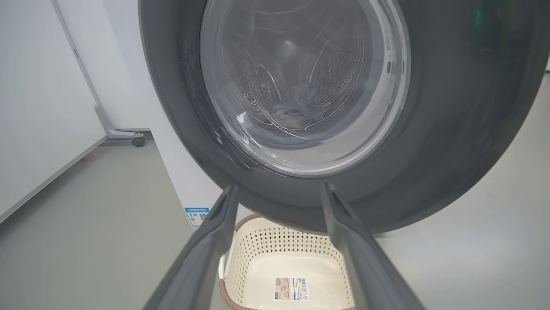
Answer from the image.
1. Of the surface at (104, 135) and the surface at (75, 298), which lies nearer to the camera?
The surface at (75, 298)
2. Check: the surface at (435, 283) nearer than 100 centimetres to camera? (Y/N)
Y
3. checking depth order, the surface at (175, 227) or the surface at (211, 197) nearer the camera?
The surface at (211, 197)
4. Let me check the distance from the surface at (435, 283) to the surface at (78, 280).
~84.1 centimetres
